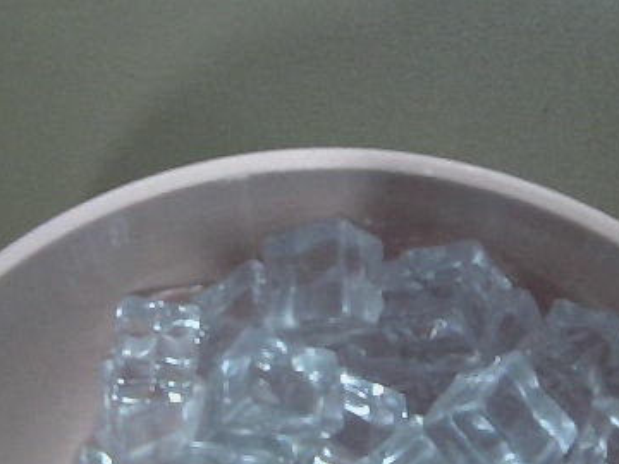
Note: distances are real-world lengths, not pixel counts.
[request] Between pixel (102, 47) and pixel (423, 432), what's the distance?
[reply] roughly 14.6 cm
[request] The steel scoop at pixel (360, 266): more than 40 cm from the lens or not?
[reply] I can't see the steel scoop here.
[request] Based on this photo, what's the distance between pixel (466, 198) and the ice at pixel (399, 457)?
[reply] That's roughly 6.3 cm.
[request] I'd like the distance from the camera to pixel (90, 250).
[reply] Approximately 15.1 cm.
